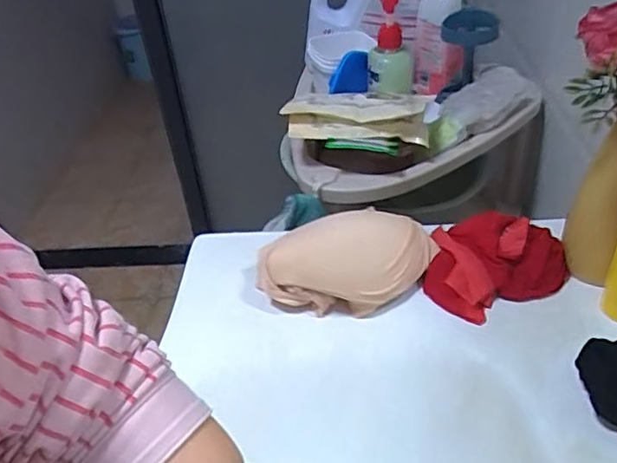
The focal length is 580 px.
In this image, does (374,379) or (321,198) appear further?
(321,198)

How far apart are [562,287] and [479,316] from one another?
0.08 m

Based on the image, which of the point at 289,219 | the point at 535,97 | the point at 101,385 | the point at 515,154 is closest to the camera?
the point at 101,385

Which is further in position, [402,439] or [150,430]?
[402,439]

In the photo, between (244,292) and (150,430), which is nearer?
(150,430)

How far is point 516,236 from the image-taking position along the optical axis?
511 millimetres

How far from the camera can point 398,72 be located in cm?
74.6

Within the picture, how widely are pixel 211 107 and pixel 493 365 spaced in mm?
1393

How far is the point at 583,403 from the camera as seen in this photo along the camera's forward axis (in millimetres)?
419

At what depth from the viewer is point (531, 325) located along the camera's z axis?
19.15 inches

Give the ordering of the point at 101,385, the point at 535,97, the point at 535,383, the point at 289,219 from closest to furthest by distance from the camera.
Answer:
the point at 101,385 → the point at 535,383 → the point at 289,219 → the point at 535,97

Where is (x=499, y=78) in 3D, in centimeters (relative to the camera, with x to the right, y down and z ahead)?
(26.0, -20.8, 78.0)

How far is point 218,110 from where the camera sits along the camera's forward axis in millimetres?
1692

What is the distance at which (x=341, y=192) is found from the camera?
66.1 cm

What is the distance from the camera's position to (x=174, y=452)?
28.4 centimetres

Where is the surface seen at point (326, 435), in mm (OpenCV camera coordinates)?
(15, 169, 477)

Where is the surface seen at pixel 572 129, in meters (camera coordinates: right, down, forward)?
(0.373, -0.144, 0.809)

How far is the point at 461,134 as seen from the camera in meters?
0.71

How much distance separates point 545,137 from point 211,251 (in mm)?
542

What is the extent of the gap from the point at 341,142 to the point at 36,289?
0.45 m

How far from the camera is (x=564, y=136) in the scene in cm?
82.8

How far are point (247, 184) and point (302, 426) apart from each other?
129.6 cm

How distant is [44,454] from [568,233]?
0.49 m
